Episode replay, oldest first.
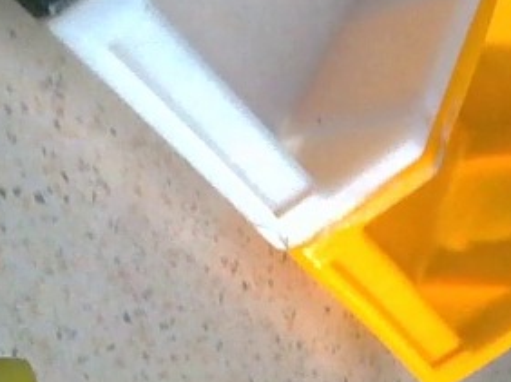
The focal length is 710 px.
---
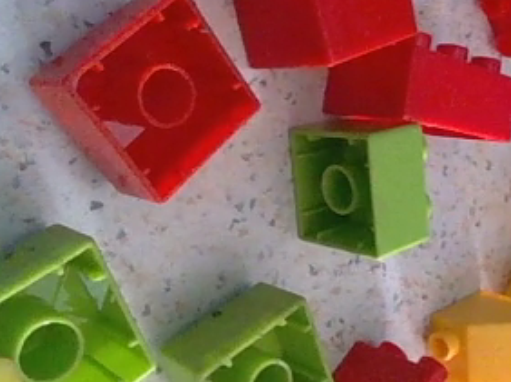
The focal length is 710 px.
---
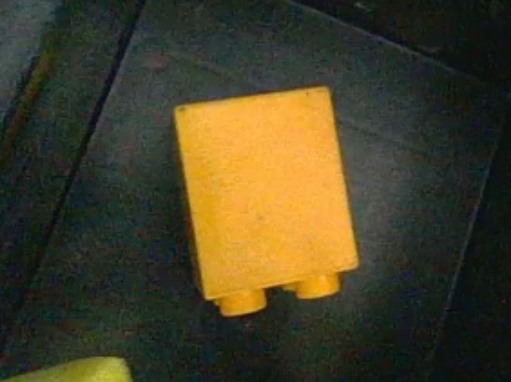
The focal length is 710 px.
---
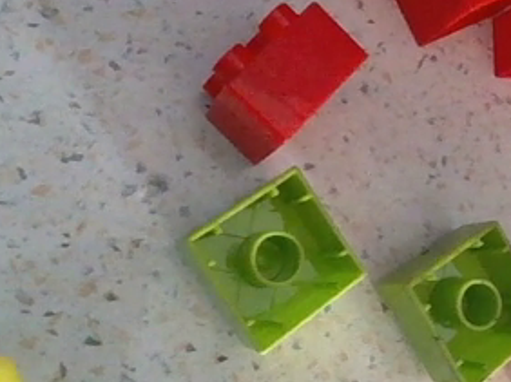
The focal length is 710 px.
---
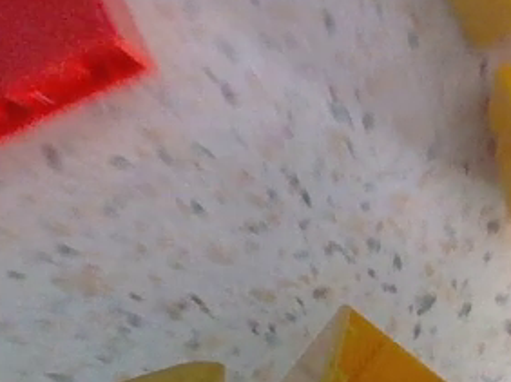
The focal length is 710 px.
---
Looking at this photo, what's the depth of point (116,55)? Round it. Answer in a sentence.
The picture puts point (116,55) at a depth of 0.12 m.

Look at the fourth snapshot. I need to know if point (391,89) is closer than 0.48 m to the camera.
yes

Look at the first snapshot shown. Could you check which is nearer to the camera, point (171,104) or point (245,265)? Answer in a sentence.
Of point (171,104) and point (245,265), nearest the camera position is point (171,104).

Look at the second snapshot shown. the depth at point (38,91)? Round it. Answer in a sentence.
Measured from the camera, point (38,91) is 0.15 m away.

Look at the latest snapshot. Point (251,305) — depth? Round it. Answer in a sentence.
The distance from the camera to point (251,305) comes out to 0.14 m.

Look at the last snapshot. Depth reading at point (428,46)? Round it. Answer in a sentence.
Point (428,46) lies at roughly 0.14 m from the camera.

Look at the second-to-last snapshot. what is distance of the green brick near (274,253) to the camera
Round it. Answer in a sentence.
Along the camera's viewing axis, the green brick near (274,253) is 0.17 m out.

